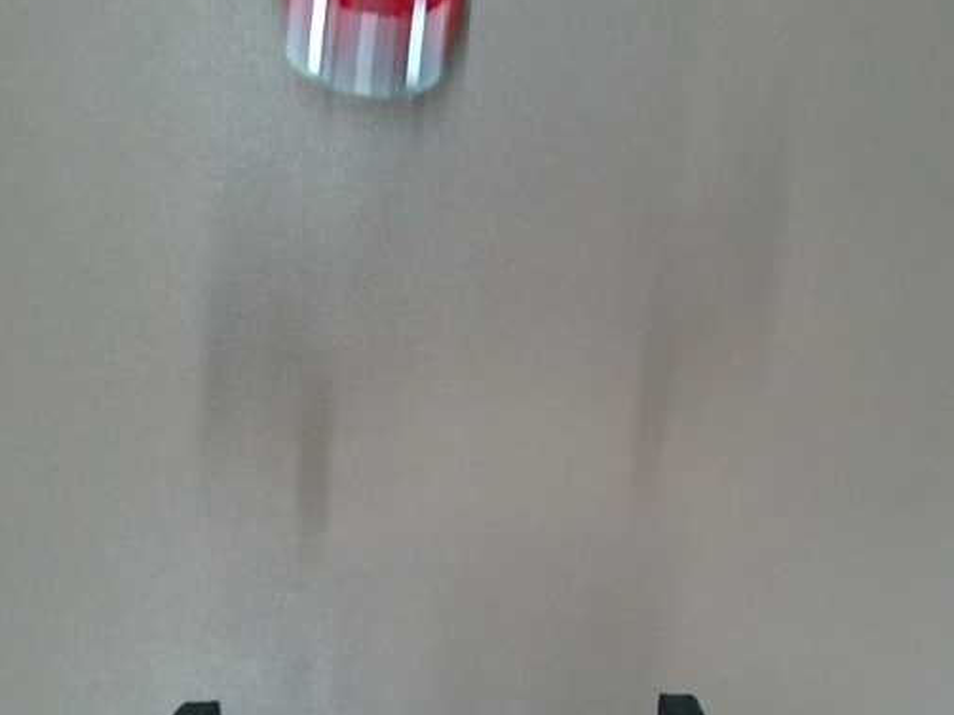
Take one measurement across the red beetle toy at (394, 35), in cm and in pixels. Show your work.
Actual size ≈ 4.6 cm
Edge pixels: (286, 35), (458, 35)
Apparent size = 458 − 286 = 172 px
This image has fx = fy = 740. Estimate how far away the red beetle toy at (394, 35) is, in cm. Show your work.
Depth = focal length × actual size / apparent size = 740 × 4.6 / 172 = 19.8 cm
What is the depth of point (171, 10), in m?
0.19
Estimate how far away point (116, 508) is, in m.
0.20
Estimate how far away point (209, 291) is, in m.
0.20
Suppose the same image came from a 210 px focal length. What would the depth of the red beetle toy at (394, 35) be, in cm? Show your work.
Depth = focal length × actual size / apparent size = 210 × 4.6 / 172 = 5.6 cm
